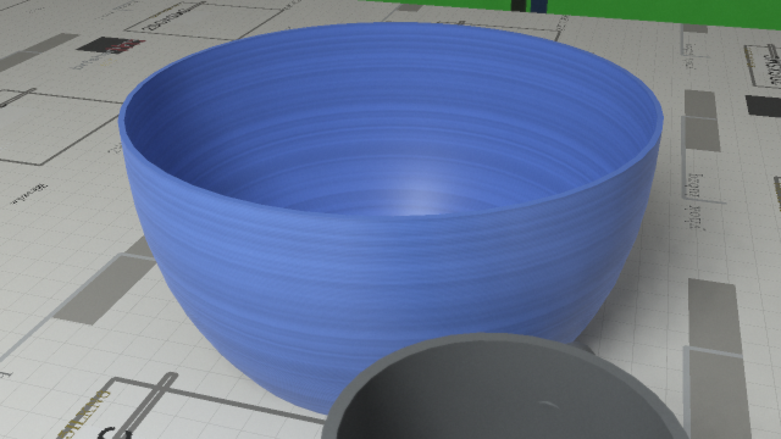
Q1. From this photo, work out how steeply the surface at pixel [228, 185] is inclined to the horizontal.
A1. 72°.

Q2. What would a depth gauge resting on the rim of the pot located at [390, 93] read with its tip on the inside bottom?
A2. 9.6 centimeters.

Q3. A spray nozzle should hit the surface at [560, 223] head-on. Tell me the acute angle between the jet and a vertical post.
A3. 89°.

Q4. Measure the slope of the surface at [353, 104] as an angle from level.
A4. 81°.

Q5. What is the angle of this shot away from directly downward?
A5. 61°.

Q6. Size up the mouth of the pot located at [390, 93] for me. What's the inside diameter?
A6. 19.9 centimeters.

